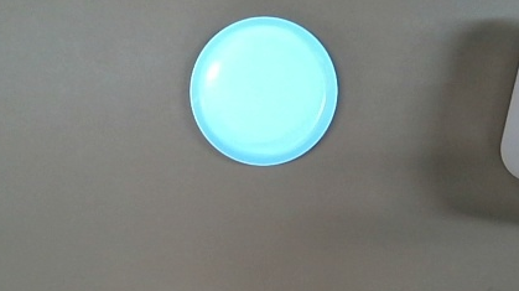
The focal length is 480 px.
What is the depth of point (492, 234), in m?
0.645
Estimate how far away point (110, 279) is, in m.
0.667
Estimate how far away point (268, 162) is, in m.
0.620
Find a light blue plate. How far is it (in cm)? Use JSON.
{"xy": [264, 82], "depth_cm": 61.1}
